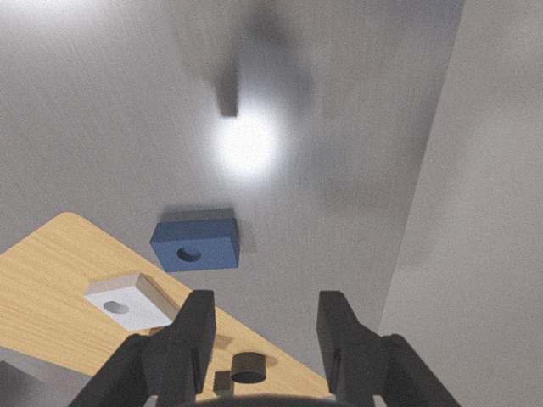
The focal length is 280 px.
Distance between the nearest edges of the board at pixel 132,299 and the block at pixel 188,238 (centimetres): 4.5
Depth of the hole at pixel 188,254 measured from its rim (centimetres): 0.6
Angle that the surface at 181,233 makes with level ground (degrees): 90
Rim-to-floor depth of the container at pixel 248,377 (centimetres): 1.8
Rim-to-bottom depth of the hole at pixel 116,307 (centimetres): 1.0
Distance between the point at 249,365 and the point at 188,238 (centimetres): 24.6
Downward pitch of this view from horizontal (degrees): 50
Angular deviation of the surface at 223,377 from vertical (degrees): 0
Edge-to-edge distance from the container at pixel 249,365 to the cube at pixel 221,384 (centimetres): 2.5
